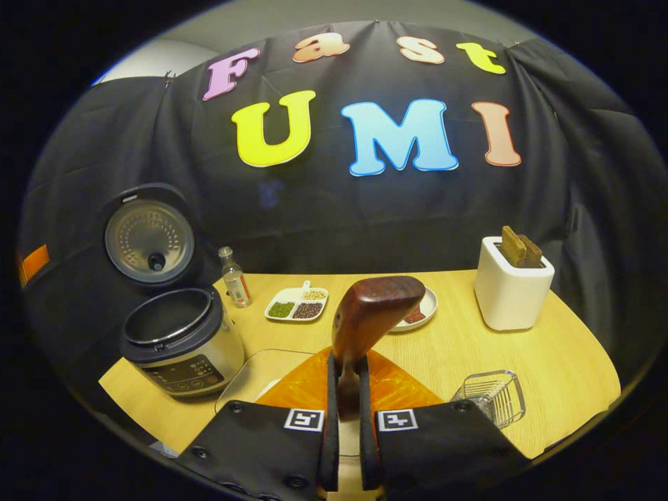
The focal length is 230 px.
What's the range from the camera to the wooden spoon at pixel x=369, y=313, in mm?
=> 75
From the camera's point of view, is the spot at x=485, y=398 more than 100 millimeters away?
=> yes
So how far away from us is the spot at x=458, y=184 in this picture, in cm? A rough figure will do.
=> 68
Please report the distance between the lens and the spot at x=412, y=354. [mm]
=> 367
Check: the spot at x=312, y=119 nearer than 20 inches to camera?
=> no
